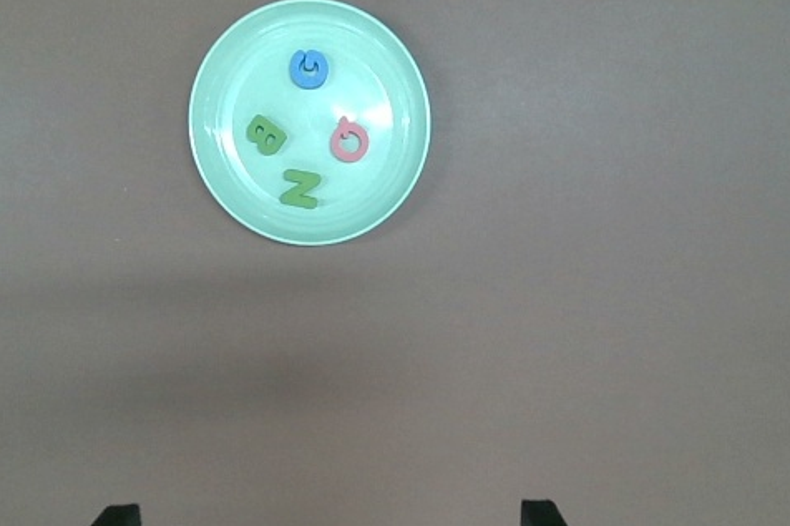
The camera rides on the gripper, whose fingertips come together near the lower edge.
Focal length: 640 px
Question: Suppose you drive the end effector forward by 200 millimetres. Would you still come up short of the mint green plate seen at (x=375, y=58)? (yes/no)
Answer: yes

Question: What is the vertical displacement of the mint green plate seen at (x=375, y=58) from the gripper axis in the gripper's own frame? A rough figure will do.
Answer: 198 millimetres up

Question: Where is the mint green plate seen at (x=375, y=58) left-right relative to the gripper fingers, and how far? A rough figure will do.
Answer: 16 millimetres to the right

